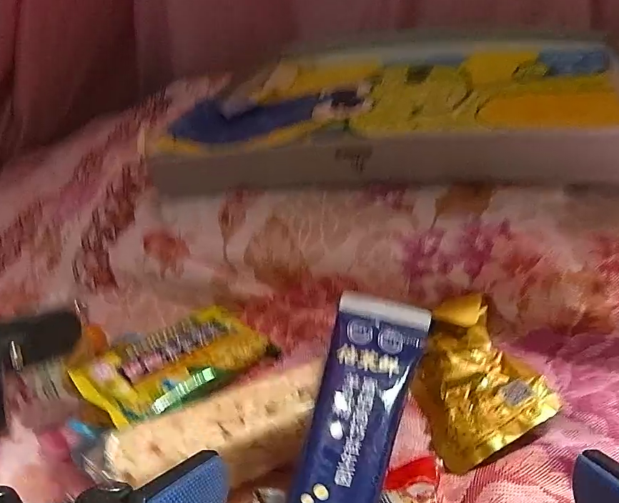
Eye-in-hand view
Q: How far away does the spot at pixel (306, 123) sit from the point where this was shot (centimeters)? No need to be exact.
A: Roughly 45 centimeters from the viewpoint.
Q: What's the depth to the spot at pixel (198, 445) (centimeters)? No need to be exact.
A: Approximately 21 centimeters.
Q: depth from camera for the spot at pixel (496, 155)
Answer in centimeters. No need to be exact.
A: Depth: 29 centimeters.
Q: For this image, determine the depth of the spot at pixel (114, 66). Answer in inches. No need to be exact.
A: Looks like 29 inches.
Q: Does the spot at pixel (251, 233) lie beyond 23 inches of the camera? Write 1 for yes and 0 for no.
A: 0
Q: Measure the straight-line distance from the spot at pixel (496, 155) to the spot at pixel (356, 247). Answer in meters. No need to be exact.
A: Around 0.10 meters, point to point.
